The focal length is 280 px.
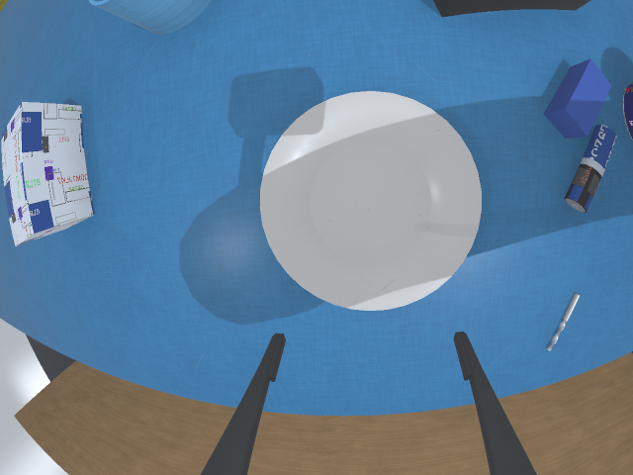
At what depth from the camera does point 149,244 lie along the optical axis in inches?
8.72

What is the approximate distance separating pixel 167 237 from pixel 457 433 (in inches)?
24.34

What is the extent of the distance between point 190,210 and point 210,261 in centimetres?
4.3

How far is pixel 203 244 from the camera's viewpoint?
0.210 meters

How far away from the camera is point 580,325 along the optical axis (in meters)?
0.167

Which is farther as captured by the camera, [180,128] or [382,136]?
[180,128]

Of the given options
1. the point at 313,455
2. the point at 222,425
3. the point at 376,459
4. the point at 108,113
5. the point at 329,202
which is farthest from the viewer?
the point at 222,425

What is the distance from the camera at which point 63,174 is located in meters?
0.189

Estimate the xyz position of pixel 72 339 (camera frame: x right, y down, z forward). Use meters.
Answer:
(-0.405, 0.161, 0.311)

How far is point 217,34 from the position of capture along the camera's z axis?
16.5 cm

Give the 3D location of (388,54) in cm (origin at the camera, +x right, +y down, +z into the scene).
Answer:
(4.3, -12.0, 15.1)

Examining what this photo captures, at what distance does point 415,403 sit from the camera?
216mm

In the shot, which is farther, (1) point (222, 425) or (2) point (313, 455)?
(1) point (222, 425)

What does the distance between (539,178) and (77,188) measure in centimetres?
40.6

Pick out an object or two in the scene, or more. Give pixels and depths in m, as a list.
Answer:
- battery (590, 168): 0.122 m
- box (60, 175): 0.186 m
- plate (370, 201): 0.174 m
- block (578, 100): 0.106 m

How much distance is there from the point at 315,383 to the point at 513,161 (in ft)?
0.793

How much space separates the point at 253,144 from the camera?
182 millimetres

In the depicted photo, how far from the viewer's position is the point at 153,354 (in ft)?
0.858
